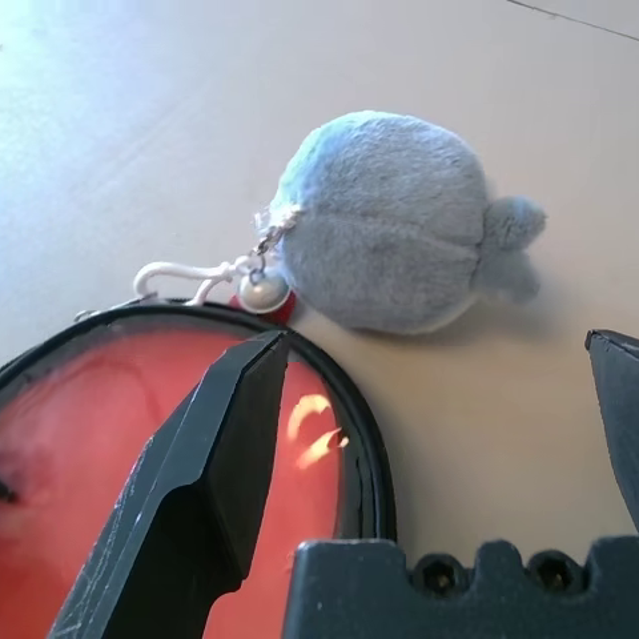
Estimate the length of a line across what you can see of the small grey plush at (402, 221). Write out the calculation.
Real span ≈ 7.8 cm
Opposite edges: (391, 333), (413, 117)
Span in the image = sqrt((413 - 391)^2 + (333 - 117)^2) = 217 px
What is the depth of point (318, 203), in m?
0.169
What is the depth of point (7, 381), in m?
0.199
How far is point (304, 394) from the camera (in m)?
0.194
